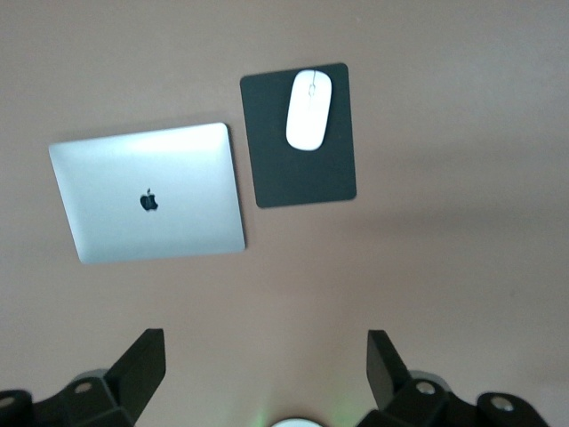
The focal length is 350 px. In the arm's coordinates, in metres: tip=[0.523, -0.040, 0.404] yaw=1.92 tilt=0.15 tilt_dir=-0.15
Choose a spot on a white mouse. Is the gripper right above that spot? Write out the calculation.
White mouse: pixel (311, 93)
Going straight down, the gripper lands at: (299, 199)
Gap right in the image ≈ 0.021 m
Gap up in the image ≈ 0.162 m
Image right, in the arm's axes = (cos(yaw), sin(yaw)) = (cos(1.92), sin(1.92)) = (-0.342, 0.940)
Image up, in the arm's axes = (-sin(yaw), cos(yaw)) = (-0.940, -0.342)
Move = gap right × image right + gap up × image up = 0.021 × (-0.342, 0.940) + 0.162 × (-0.940, -0.342) = (-0.159, -0.036) m
Goal = tip + move = (0.523, -0.040) + (-0.159, -0.036) = (0.364, -0.076) m
Length of the move = √((-0.159)² + (-0.036)²) = 0.163 m
Lined up (within 0.02 m)? 0.163 ≥ 0.02, so no
